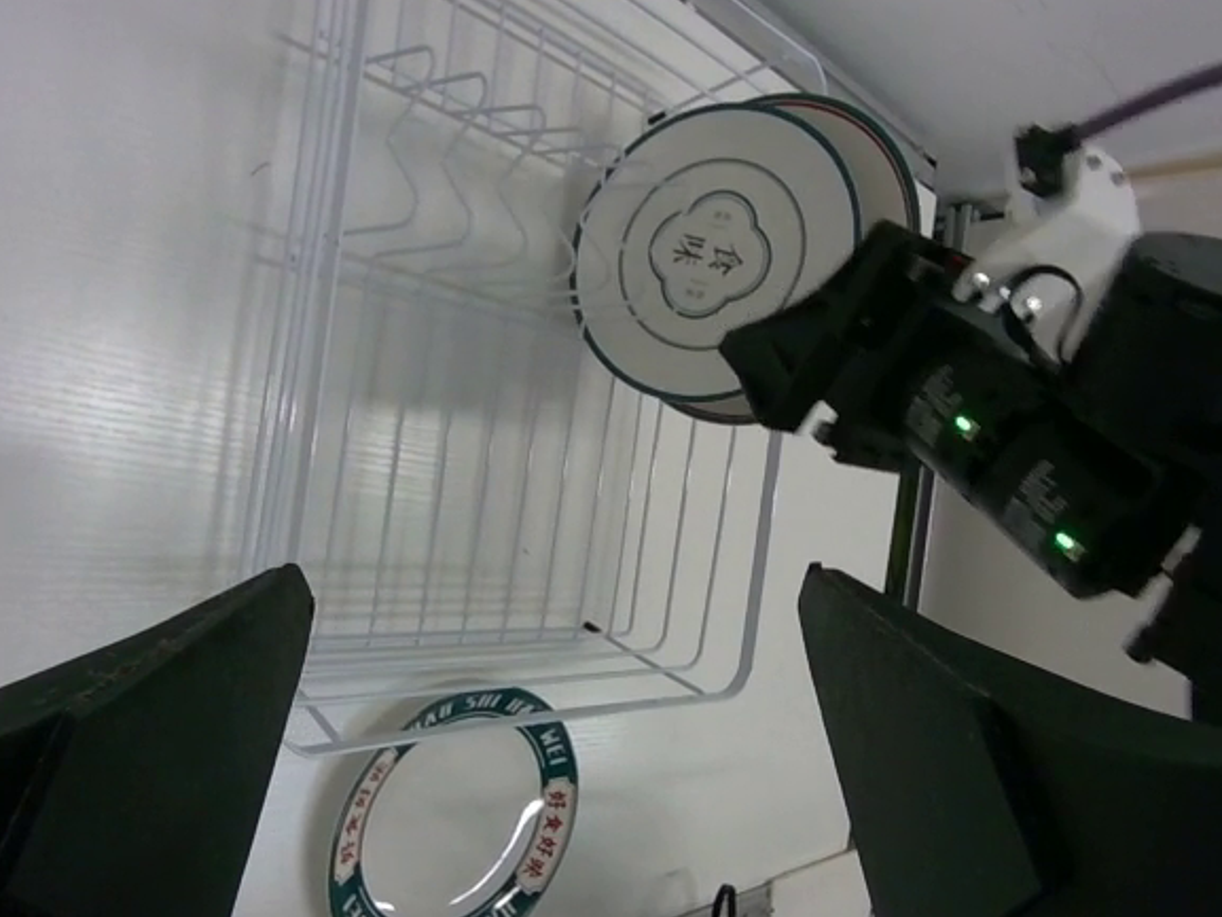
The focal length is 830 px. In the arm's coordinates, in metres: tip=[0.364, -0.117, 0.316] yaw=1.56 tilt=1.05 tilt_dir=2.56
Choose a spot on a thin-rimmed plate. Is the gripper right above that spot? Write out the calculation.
Thin-rimmed plate: pixel (723, 217)
Spot straight below the gripper: (108, 499)
Gap right in the picture ≈ 0.309 m
Gap up in the picture ≈ 0.156 m
Picture right, in the arm's axes = (cos(yaw), sin(yaw)) = (cos(1.56), sin(1.56)) = (0.011, 1.000)
Picture up, in the arm's axes = (-sin(yaw), cos(yaw)) = (-1.000, 0.011)
Move = gap right × picture right + gap up × picture up = 0.309 × (0.011, 1.000) + 0.156 × (-1.000, 0.011) = (-0.153, 0.311) m
Goal = tip + move = (0.364, -0.117) + (-0.153, 0.311) = (0.211, 0.194) m
Distance to move = √((-0.153)² + 0.311²) = 0.347 m
Lined up (within 0.02 m)? 0.347 ≥ 0.02, so no
